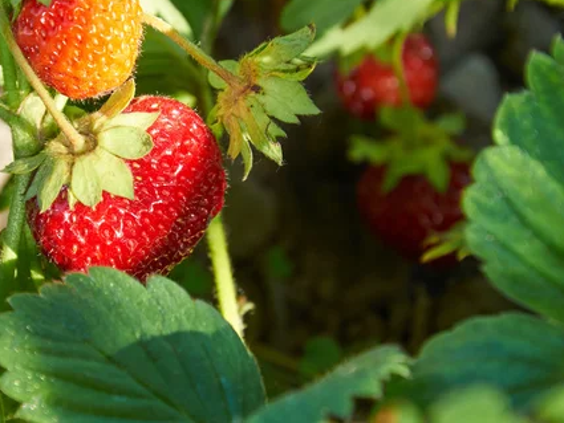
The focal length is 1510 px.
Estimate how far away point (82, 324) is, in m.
0.20
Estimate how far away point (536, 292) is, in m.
0.19
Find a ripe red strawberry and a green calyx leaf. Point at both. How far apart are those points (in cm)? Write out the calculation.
Ripe red strawberry: at (153, 206), depth ≈ 22.2 cm
Green calyx leaf: at (264, 96), depth ≈ 22.2 cm
Offset across the image ≈ 2.3 cm
Depth offset = 22.2 - 22.2 = 0.0 cm
Straight-line distance = sqrt(offset across the image^2 + depth offset^2) = sqrt(2.3^2 + 0.0^2) = 2.3 cm
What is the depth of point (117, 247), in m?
0.22
